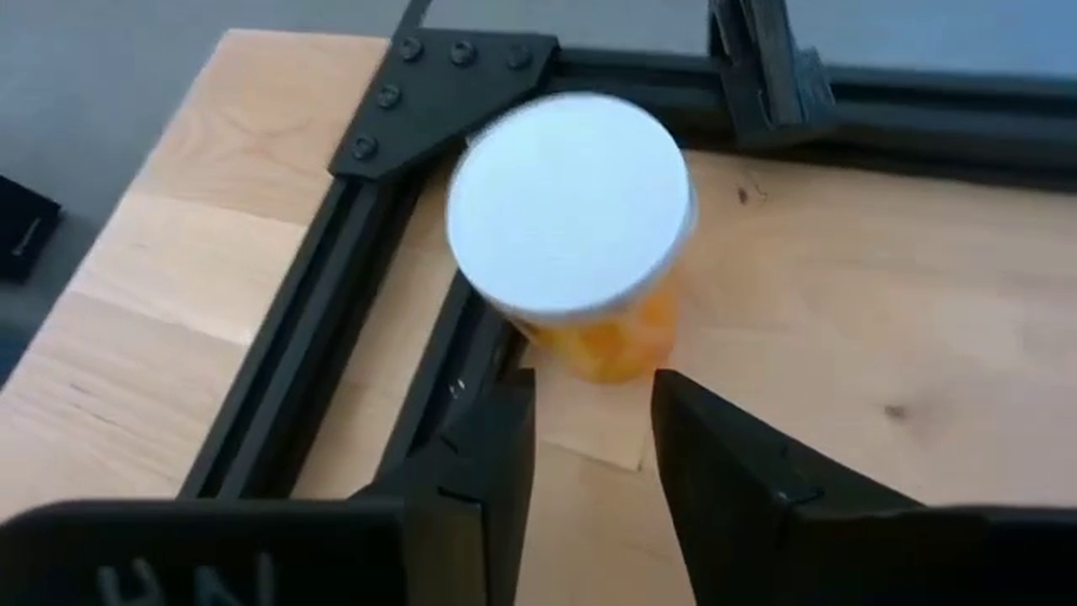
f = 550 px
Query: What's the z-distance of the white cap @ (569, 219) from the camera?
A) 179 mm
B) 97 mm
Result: B)
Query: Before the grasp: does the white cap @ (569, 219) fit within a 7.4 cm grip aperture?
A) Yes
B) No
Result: A)
